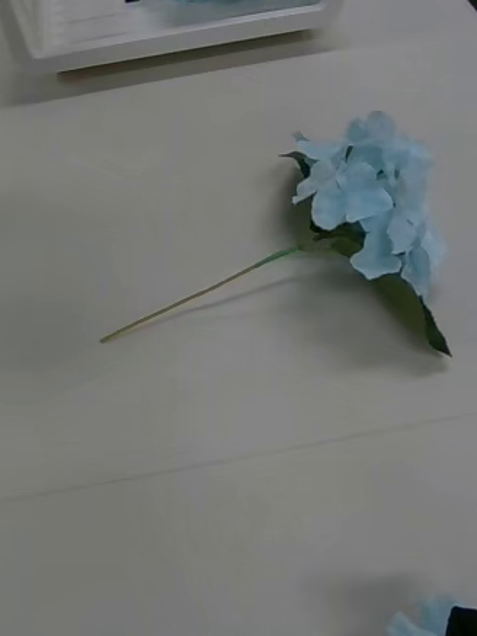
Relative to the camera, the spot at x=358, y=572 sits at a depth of 35.0 centimeters.
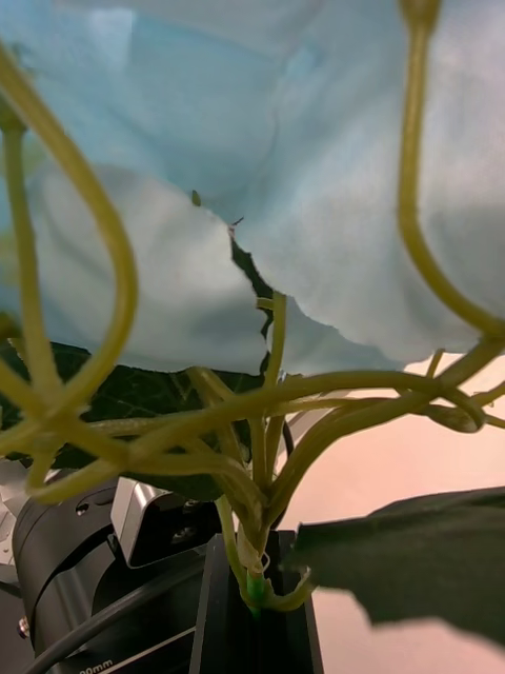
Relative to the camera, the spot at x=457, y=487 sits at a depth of 38.7 centimeters.
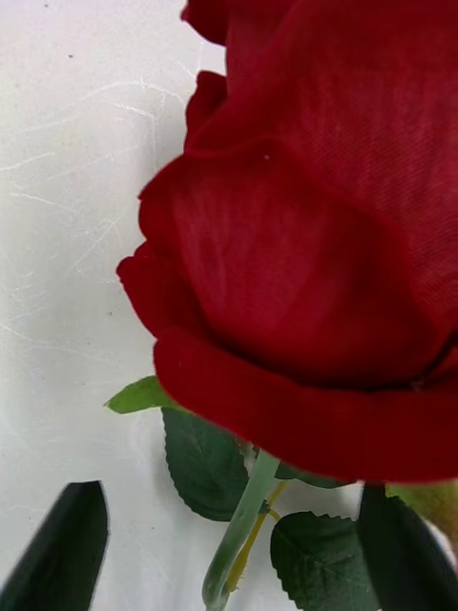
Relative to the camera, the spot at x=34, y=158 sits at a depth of 10.6 centimeters.
